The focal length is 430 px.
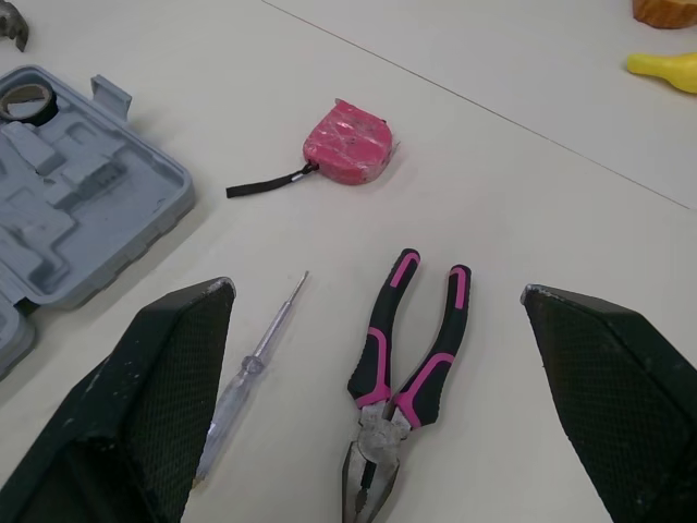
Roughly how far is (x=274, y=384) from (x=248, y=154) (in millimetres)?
167

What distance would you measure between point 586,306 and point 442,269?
0.619ft

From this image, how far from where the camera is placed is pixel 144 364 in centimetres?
6.3

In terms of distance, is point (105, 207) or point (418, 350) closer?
point (418, 350)

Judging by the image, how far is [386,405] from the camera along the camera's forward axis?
0.716 ft

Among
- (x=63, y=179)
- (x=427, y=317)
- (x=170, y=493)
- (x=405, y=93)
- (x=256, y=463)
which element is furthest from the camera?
(x=405, y=93)

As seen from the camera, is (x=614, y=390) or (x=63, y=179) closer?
(x=614, y=390)

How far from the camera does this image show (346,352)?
0.799ft

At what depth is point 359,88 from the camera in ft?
1.121

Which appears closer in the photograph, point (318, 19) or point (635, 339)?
point (635, 339)

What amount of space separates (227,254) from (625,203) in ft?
0.897

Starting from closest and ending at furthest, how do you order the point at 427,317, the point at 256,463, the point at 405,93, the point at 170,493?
the point at 170,493, the point at 256,463, the point at 427,317, the point at 405,93

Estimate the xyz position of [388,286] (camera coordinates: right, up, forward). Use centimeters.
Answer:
(2.4, -1.4, 24.9)

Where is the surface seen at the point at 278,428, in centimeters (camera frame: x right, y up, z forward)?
(-3.7, -8.9, 22.5)

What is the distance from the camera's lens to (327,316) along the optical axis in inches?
9.99

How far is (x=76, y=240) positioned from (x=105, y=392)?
0.828 feet

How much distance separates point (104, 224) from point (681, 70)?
0.444 m

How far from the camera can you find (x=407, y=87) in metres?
0.342

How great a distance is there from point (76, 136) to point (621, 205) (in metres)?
0.390

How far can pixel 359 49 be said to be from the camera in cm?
36.4

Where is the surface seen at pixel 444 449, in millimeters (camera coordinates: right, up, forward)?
(51, -97, 218)

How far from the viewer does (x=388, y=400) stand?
221 millimetres

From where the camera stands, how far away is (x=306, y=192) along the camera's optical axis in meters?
0.295
